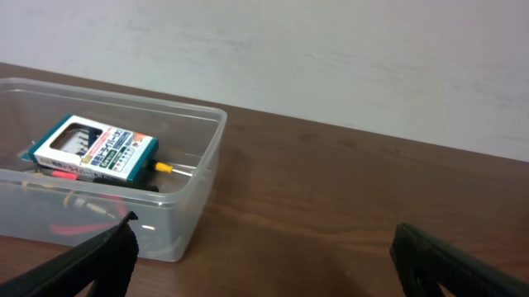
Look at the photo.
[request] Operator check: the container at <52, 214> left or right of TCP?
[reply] Left.
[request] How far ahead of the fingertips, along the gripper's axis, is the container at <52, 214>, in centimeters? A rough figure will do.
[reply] Approximately 12 centimeters.
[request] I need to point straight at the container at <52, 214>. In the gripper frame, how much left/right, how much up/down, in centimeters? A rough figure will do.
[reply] 19 centimeters to the left, then 9 centimeters down.
